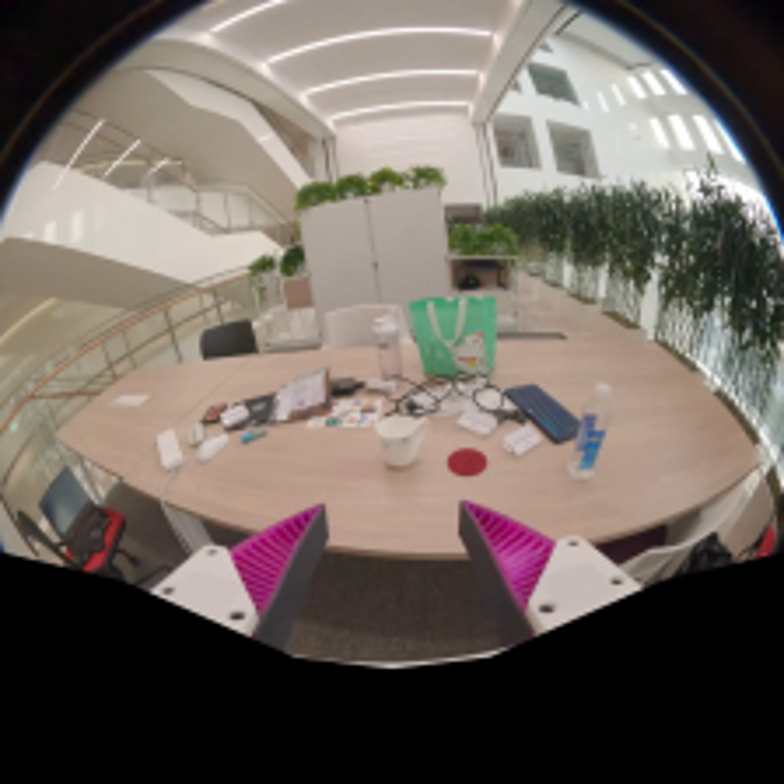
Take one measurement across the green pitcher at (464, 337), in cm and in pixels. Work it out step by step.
True size ≈ 26.7 cm
Opposite edges: (414, 337), (495, 337)
Apparent size = 495 - 414 = 81 px
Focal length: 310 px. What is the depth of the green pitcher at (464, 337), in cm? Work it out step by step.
Distance from the camera = focal length * true size / apparent size = 310 * 26.7 / 81 = 102.2 cm
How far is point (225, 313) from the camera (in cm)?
464.0
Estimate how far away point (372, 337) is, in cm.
149.8
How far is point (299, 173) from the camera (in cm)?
596.4
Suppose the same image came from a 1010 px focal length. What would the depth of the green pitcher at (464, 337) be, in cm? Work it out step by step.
Distance from the camera = focal length * true size / apparent size = 1010 * 26.7 / 81 = 332.9 cm
